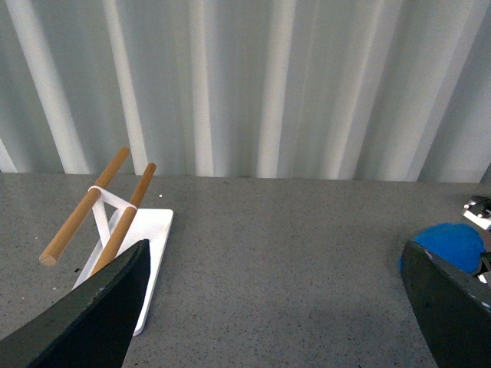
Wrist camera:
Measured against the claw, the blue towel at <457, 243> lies right.
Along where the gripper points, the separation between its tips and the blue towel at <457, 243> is 0.229 meters.
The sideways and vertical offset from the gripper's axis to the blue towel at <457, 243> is 0.269 meters right and 0.190 meters down.
